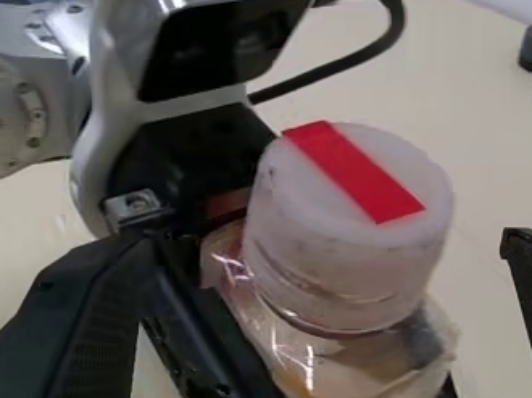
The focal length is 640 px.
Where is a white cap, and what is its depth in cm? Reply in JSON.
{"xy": [345, 273], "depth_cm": 12.0}
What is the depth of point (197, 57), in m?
0.170
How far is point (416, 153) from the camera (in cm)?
13.6
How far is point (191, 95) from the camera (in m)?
0.189
